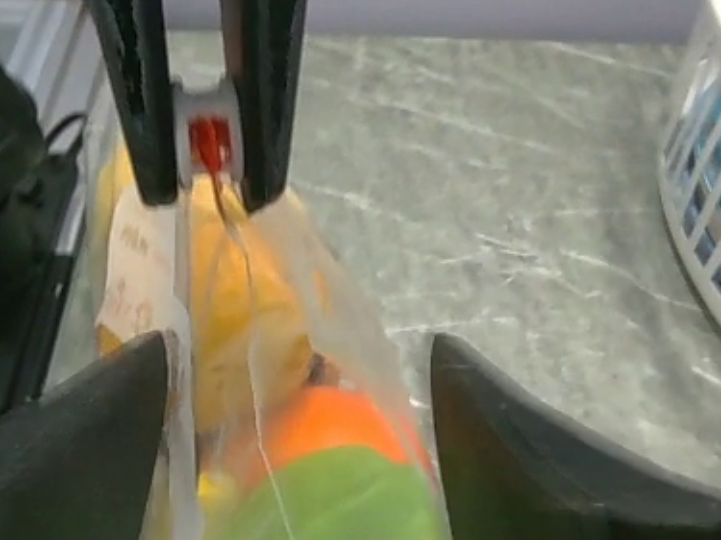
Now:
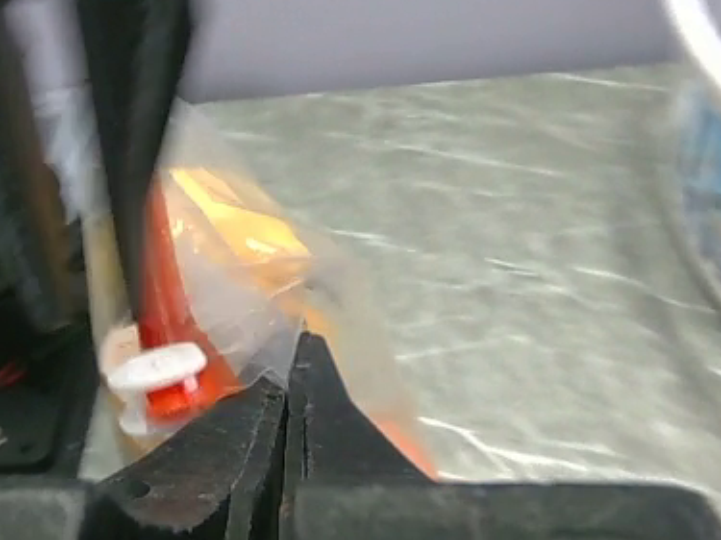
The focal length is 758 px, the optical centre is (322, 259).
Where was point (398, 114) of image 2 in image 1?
[388, 68]
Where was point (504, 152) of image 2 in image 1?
[497, 121]
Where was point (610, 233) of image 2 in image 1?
[600, 218]
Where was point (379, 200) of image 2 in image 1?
[365, 160]
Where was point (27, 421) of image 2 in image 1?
out of view
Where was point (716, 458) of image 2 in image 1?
[693, 459]
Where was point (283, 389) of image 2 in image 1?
on the gripper
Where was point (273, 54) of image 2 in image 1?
out of view
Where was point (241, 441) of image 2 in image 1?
on the gripper
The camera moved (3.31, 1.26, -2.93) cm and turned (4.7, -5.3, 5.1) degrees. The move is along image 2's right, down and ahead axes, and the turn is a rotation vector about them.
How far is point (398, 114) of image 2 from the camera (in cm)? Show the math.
Same point in image 1: (388, 68)
Lens distortion: small
Corrected for the turn = (388, 68) rotated by (-4.7, 5.3, -5.1) degrees = (443, 123)
Parallax in x = 443 - 398 = 45 px
Pixels from centre = 443 - 322 = 121 px
Depth = (focal length * move right - pixels from centre * move ahead) / parallax = (758 * 3.31 - 121 * (-2.93)) / 45 = (2508.98 - (-354.53)) / 45 = 2863.51 / 45 = 63.6 cm
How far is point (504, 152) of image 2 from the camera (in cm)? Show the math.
Same point in image 1: (497, 121)
Lens distortion: small
Corrected for the turn = (497, 121) rotated by (-4.7, 5.3, -5.1) degrees = (559, 163)
Parallax in x = 559 - 504 = 55 px
Pixels from centre = 559 - 322 = 237 px
Depth = (focal length * move right - pixels from centre * move ahead) / parallax = (758 * 3.31 - 237 * (-2.93)) / 55 = (2508.98 - (-694.41)) / 55 = 3203.39 / 55 = 58.2 cm
